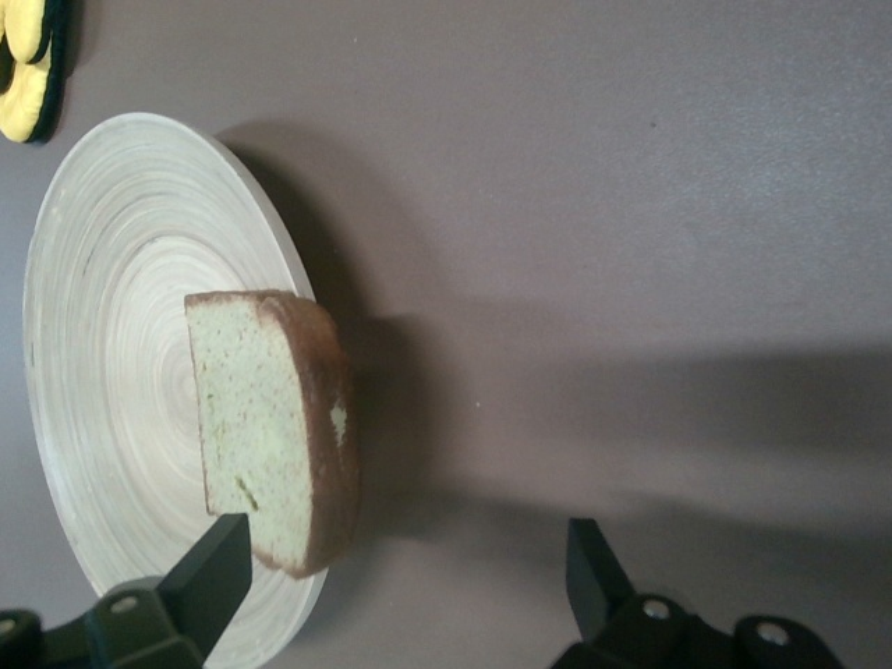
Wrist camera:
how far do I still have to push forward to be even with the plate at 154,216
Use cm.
15.6 cm
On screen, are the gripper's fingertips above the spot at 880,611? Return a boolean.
true
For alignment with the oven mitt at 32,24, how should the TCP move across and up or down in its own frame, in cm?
26.6 cm left; 24.4 cm up
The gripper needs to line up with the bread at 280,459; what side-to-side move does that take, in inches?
2.0 in left
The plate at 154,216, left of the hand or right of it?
left
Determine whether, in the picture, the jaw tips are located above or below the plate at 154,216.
below
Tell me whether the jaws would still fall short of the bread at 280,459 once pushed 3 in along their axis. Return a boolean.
false
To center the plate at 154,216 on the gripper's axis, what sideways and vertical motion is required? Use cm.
15.6 cm left; 11.1 cm up
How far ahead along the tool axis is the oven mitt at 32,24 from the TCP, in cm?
22.8 cm
